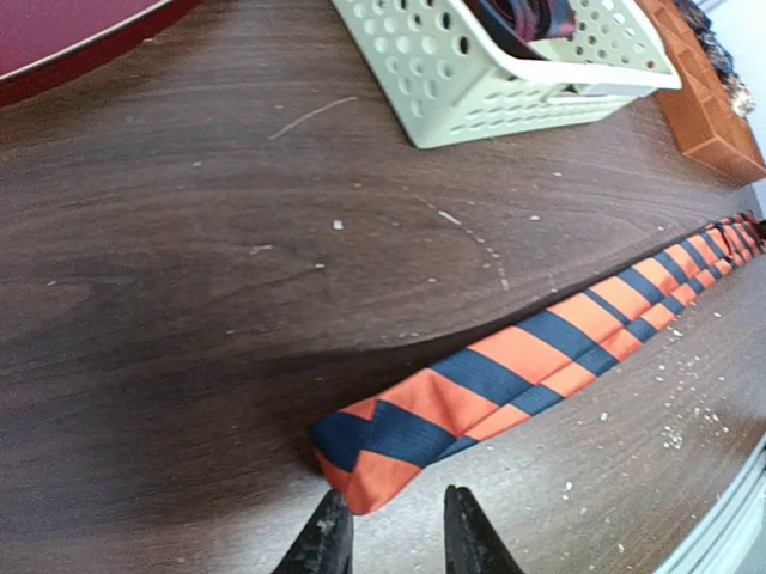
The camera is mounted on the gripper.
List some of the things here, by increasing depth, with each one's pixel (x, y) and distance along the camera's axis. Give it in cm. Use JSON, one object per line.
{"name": "orange and navy striped necktie", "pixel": [369, 450], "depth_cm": 14.2}
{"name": "light green plastic basket", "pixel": [444, 78], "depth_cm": 15.8}
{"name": "dark rolled necktie", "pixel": [512, 25], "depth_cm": 18.8}
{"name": "brown wooden box", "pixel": [701, 121], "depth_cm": 31.9}

